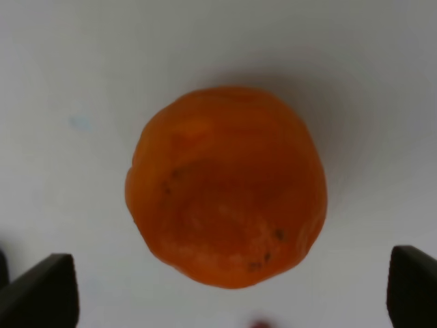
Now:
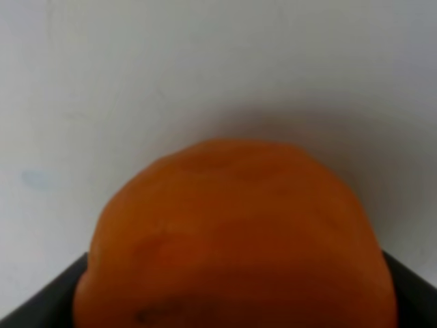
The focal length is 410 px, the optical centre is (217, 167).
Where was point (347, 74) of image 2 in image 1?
[287, 46]
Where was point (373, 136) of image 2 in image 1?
[305, 89]
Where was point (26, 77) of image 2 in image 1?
[72, 46]
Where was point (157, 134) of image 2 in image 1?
[161, 87]
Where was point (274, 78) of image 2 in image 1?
[240, 48]
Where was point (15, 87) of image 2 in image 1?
[64, 53]
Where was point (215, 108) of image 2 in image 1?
[201, 69]
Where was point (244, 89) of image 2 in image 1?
[221, 55]
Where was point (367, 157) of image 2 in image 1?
[302, 104]
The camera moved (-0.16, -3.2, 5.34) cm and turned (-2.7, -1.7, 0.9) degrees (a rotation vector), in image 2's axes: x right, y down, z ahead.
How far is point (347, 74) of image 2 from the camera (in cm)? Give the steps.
In image 1: (287, 46)
Lens distortion: small
Corrected for the turn = (287, 46) rotated by (2.7, 1.7, -0.9) degrees = (299, 23)
Parallax in y = 23 - 74 = -51 px
Pixels from centre = 23 - 167 = -144 px
Depth = (focal length * move down - pixels from centre * move ahead) / parallax = (410 * (-3.2) - (-144) * 5.34) / (-51) = (-1312 - (-768.96)) / (-51) = -543.04 / (-51) = 10.6 cm
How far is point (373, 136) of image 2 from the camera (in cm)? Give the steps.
In image 1: (305, 89)
Lens distortion: small
Corrected for the turn = (305, 89) rotated by (2.7, 1.7, -0.9) degrees = (317, 67)
Parallax in y = 67 - 136 = -69 px
Pixels from centre = 67 - 167 = -100 px
Depth = (focal length * move down - pixels from centre * move ahead) / parallax = (410 * (-3.2) - (-100) * 5.34) / (-69) = (-1312 - (-534)) / (-69) = -778 / (-69) = 11.3 cm
